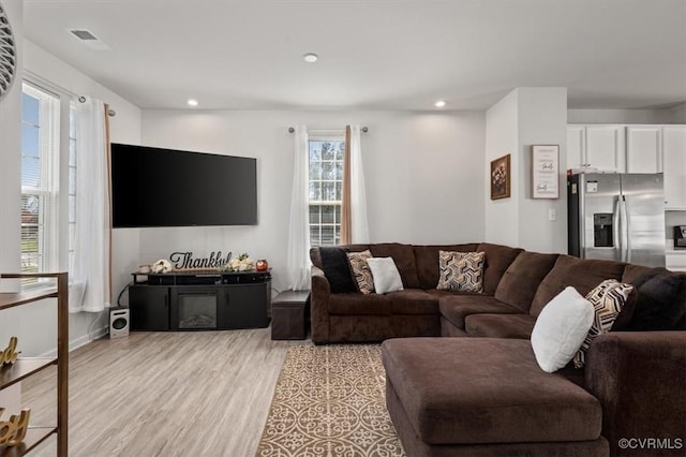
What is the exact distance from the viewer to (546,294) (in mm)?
2721

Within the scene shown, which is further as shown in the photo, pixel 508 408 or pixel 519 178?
pixel 519 178

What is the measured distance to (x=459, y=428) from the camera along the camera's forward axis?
1409 mm

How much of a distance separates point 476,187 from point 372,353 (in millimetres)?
2588

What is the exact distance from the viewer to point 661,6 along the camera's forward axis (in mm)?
2490

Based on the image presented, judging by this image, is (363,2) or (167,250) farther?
(167,250)

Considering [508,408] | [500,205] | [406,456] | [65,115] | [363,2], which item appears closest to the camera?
[508,408]

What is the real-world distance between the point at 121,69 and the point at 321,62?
1.87 meters

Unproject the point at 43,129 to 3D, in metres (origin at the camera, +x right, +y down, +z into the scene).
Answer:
(-2.62, -0.87, 3.22)

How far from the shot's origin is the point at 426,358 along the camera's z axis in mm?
1824

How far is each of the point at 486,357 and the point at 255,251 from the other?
3.37 m

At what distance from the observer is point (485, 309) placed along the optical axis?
306 centimetres

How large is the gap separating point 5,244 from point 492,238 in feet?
14.5

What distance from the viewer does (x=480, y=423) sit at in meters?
1.41

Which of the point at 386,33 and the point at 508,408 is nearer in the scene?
the point at 508,408

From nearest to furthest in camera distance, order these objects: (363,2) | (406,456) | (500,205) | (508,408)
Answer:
(508,408) < (406,456) < (363,2) < (500,205)

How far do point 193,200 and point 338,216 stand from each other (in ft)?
5.66

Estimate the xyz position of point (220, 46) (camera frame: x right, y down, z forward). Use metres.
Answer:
(-1.00, -1.48, 2.98)

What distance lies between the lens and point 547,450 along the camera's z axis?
145cm

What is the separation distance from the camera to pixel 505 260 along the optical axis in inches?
143

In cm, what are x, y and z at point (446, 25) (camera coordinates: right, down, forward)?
(75, -148, 268)

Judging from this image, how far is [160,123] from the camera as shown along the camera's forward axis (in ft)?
15.1

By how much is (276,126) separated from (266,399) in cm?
331
